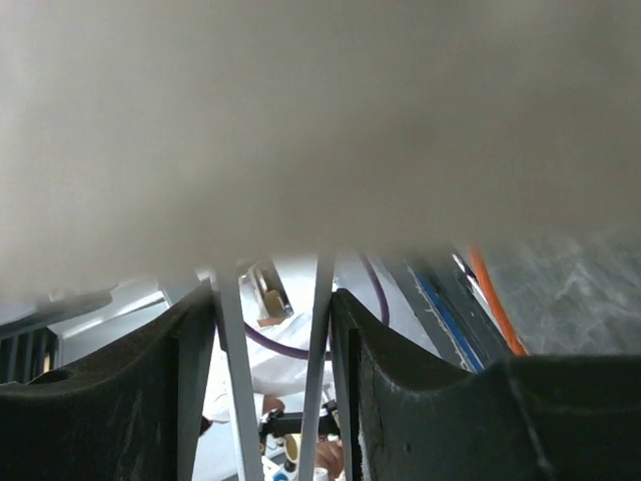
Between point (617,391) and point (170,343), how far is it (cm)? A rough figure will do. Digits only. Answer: 8
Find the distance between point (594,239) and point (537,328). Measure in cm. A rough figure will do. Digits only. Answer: 6
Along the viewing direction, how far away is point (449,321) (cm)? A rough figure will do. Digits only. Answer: 27
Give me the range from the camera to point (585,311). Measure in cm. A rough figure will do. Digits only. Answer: 15
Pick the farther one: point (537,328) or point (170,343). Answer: point (537,328)
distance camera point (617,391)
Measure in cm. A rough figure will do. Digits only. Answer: 3
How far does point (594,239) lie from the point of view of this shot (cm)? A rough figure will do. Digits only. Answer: 13
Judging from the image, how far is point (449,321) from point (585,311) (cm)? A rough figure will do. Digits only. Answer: 13
